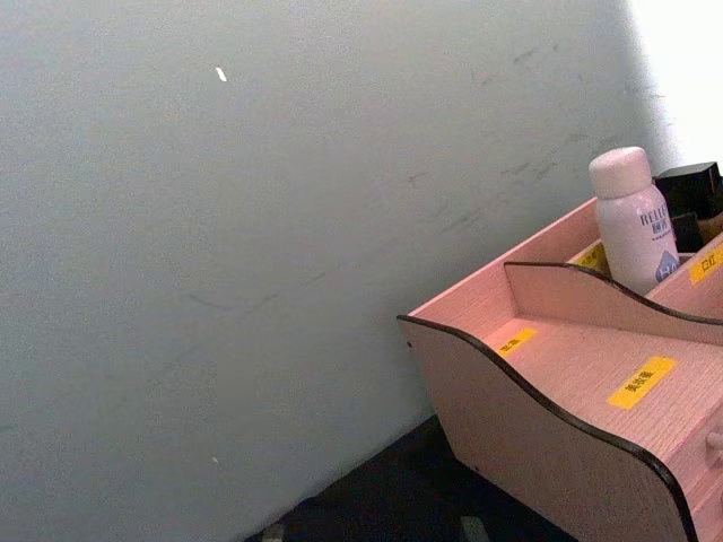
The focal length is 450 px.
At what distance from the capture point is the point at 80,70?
36.4cm

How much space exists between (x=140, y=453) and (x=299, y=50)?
0.414 m

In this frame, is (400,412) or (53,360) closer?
(53,360)

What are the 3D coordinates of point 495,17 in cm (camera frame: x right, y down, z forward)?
(14.9, -27.8, 49.7)

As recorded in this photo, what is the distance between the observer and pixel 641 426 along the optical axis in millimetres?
303

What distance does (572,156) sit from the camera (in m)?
0.563

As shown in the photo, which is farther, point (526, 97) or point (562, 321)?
point (526, 97)

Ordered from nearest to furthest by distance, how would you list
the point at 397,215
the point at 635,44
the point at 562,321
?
the point at 562,321
the point at 397,215
the point at 635,44

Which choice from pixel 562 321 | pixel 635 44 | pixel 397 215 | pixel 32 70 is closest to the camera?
pixel 32 70

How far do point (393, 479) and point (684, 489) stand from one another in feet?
0.890

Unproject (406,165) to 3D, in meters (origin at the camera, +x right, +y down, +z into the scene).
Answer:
(0.046, -0.106, 0.480)

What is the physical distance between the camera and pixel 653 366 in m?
0.341

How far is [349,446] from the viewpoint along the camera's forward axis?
501 mm

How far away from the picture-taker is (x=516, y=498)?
376mm

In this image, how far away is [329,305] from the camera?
469mm

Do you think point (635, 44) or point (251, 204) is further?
point (635, 44)

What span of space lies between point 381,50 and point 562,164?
27.1 centimetres

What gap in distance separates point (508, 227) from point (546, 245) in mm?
73

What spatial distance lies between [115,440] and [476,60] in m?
0.537

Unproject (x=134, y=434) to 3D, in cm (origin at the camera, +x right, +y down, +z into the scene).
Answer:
(-21.5, 16.0, 41.6)

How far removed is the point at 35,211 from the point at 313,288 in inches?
9.82

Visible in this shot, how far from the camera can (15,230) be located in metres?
0.363

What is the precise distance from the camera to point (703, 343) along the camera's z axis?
33.6cm
